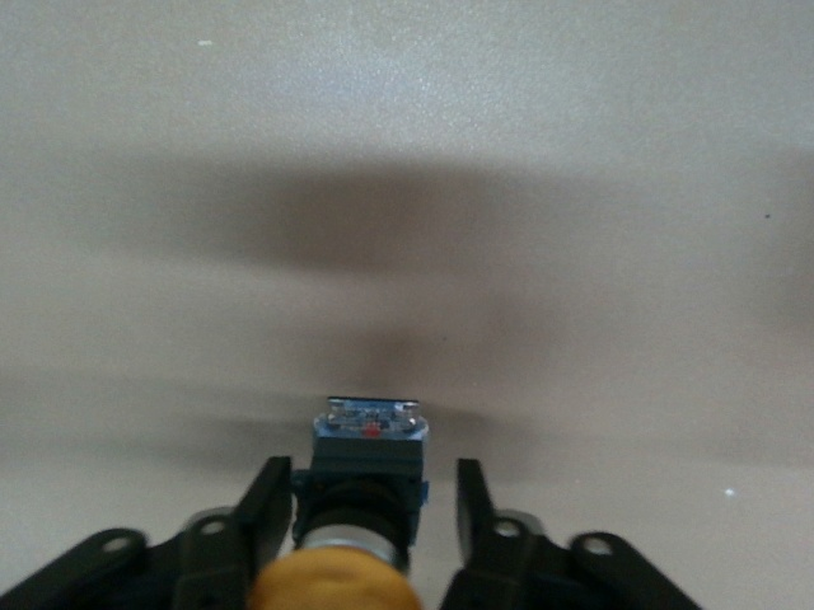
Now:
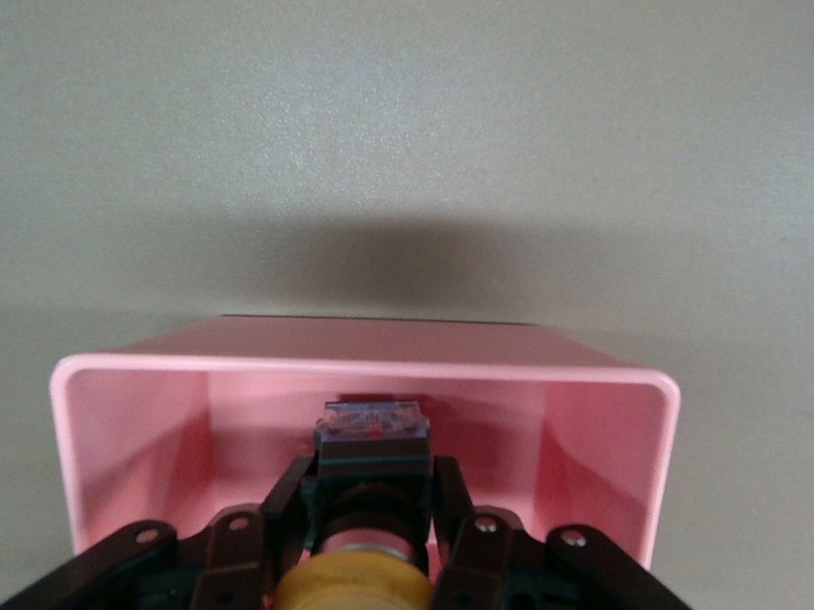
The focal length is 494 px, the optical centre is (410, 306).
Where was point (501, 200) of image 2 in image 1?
out of view
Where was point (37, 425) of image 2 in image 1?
[788, 291]
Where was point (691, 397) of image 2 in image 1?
out of view
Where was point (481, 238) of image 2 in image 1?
out of view
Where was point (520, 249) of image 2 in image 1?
out of view
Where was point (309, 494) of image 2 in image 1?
on the gripper
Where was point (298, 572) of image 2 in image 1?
on the gripper
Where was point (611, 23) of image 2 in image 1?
out of view
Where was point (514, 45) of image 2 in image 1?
out of view
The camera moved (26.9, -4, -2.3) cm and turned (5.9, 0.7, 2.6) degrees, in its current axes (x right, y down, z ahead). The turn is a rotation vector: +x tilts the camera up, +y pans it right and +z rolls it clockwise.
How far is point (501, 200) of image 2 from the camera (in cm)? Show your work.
Match in image 1: out of view, so can't triangulate
Depth by eye ≈ 17.8 cm
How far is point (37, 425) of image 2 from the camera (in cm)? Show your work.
Match in image 1: (788, 291)
Lens distortion: small
With the camera's turn undone = (788, 291) rotated by (-5.9, -0.7, -2.6) degrees = (779, 325)
Disparity in x = 779 - 37 = 742 px
Pixels from centre = 779 - 410 = 369 px
Depth = (focal length × move right - pixels from centre × move ahead) / disparity = (494 × 26.9 - 369 × (-2.3)) / 742 = (13288.6 - (-848.7)) / 742 = 14137.3 / 742 = 19.1 cm
